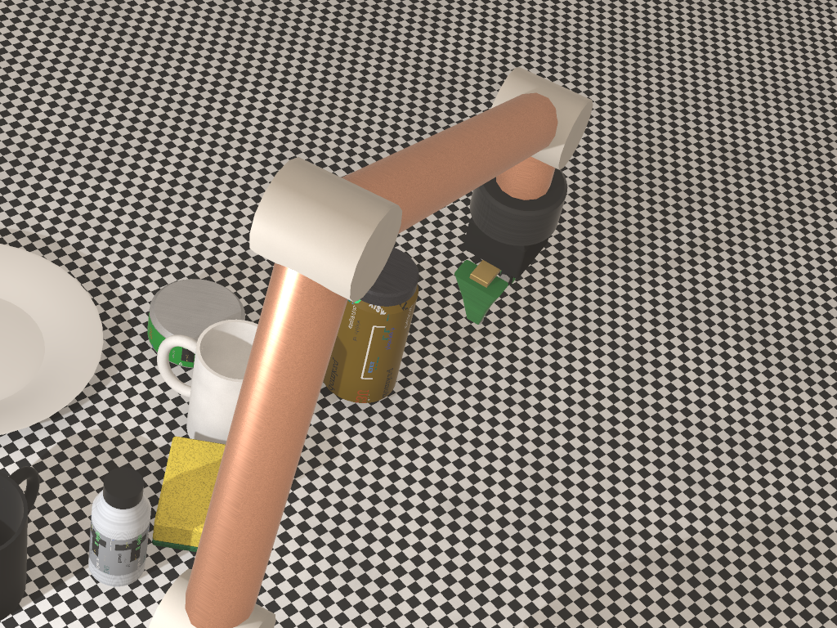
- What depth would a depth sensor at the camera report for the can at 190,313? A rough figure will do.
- 5 ft
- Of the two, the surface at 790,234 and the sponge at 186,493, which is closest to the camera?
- the sponge at 186,493
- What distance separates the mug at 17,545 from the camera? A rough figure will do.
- 4 ft
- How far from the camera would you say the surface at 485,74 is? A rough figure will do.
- 6 ft
